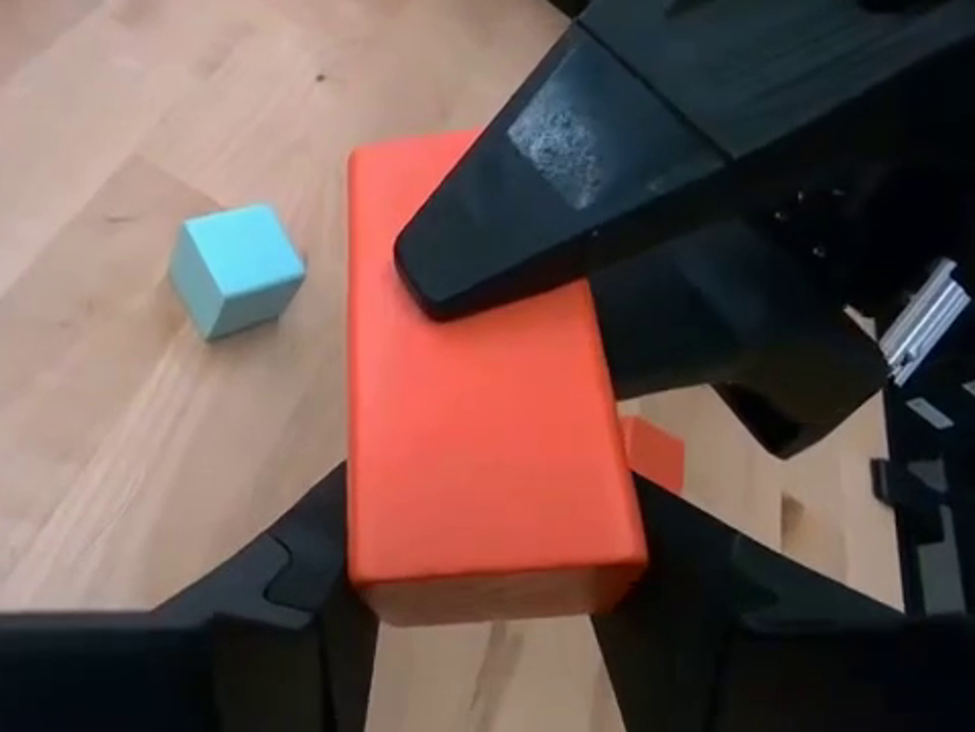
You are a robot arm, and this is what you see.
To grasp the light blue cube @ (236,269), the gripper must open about 4.2cm.
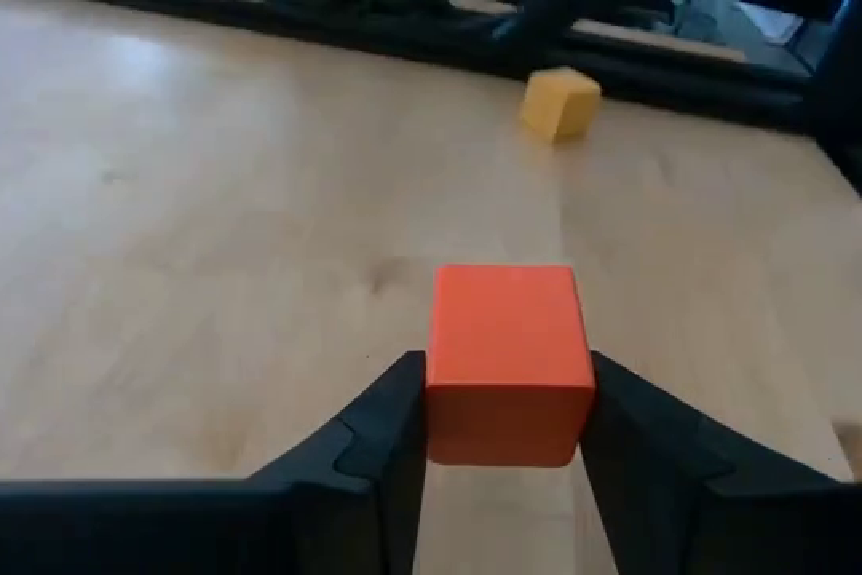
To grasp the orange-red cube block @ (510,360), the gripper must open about 2.9cm.
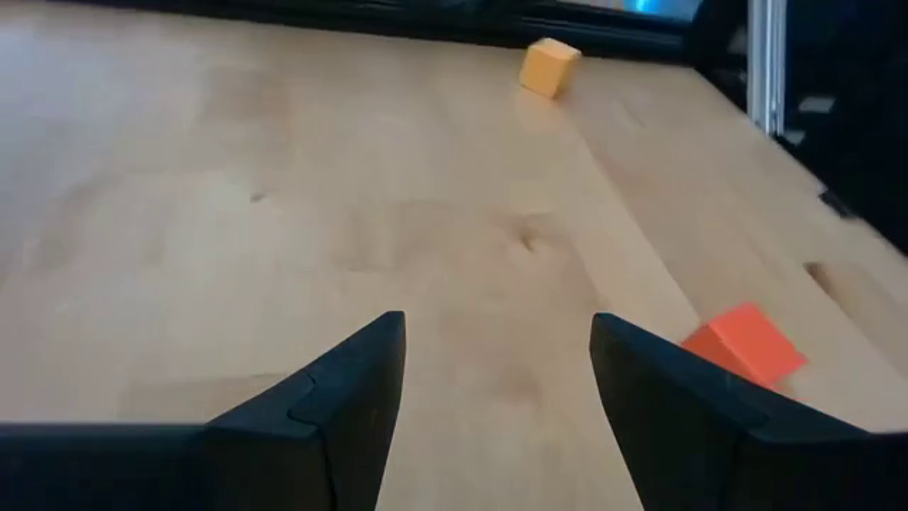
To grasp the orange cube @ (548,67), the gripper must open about 3.7cm.
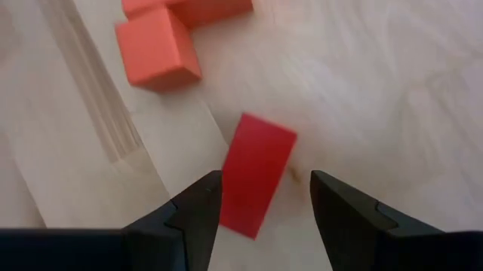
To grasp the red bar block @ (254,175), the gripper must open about 2.9cm.
